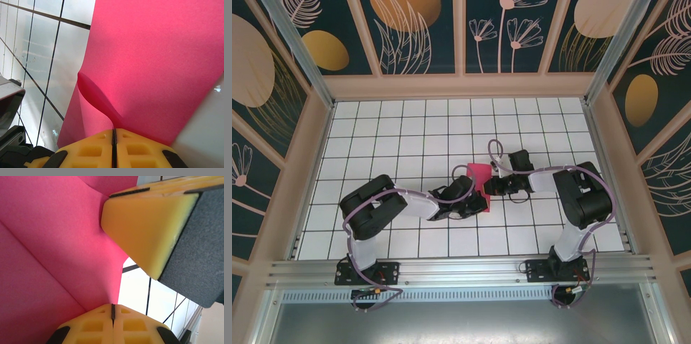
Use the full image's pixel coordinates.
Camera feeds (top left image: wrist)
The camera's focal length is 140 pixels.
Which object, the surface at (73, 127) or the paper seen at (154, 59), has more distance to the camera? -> the surface at (73, 127)
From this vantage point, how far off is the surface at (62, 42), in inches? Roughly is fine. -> 6 inches
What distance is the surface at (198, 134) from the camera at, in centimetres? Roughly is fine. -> 6 centimetres
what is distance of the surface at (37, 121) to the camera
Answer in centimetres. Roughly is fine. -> 21 centimetres
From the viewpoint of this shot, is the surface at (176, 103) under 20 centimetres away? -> yes
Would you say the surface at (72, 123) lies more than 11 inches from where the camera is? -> no
